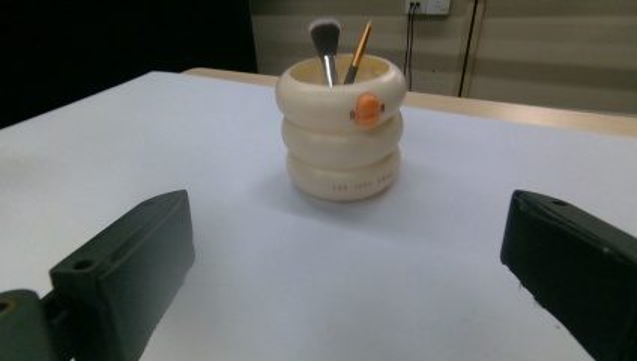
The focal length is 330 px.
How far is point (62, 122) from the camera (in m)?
0.47
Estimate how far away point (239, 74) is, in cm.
66.6
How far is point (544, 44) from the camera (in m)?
1.23
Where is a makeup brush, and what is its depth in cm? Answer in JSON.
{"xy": [326, 45], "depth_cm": 27.2}
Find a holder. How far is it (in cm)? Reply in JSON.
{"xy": [341, 127], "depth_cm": 23.2}
